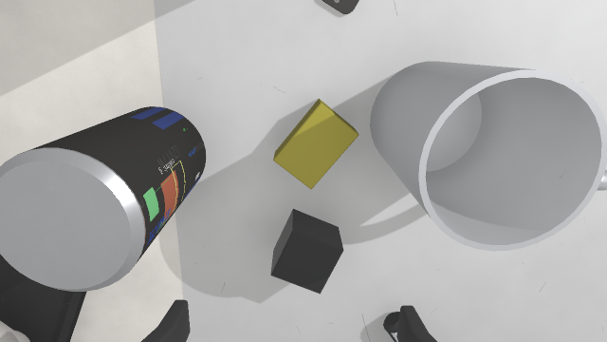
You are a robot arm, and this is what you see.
So how far away from us is the can at [97, 198] in this picture?
15.1 cm.

please estimate depth for pixel [435, 123]
15.4 cm.

How much deeper does the block at [306, 252] sit in the image than pixel [125, 161]?
9.1 cm.

